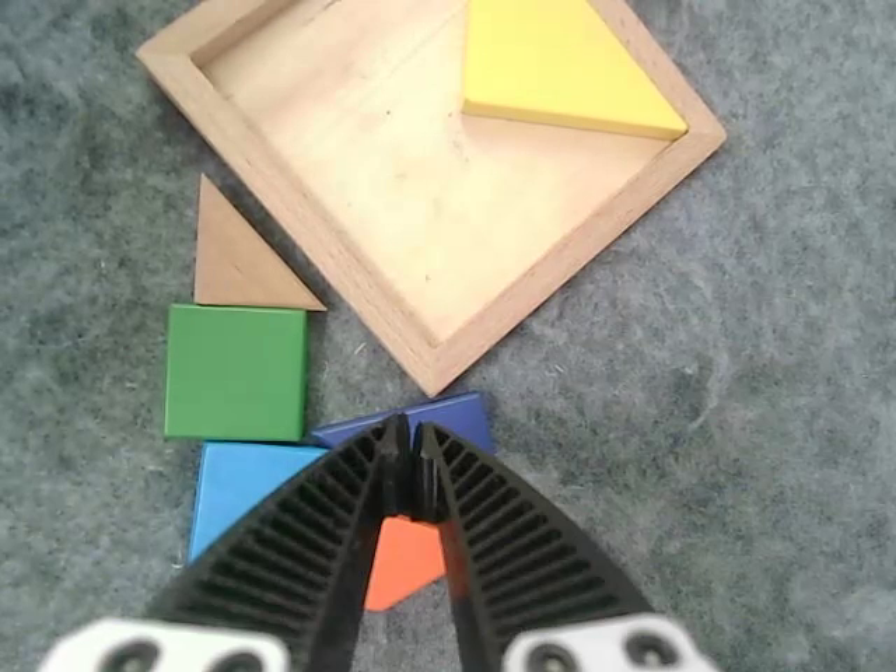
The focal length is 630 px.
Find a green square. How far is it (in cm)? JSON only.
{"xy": [237, 373], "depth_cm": 17.8}
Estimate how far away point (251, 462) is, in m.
0.18
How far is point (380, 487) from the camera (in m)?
0.12
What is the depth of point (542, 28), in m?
0.20
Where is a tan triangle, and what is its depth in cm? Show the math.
Pixel: (240, 266)
Opposite edges: (196, 303), (265, 241)
Size in pixels = sqrt((265 - 196)**2 + (303 - 241)**2) = 93 px
Physical size ~ 2.6 cm
Distance from the camera = focal length * physical size / size in pixels = 630 * 2.6 / 93 = 17.6 cm
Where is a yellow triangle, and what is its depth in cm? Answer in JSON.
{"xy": [555, 63], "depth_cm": 19.7}
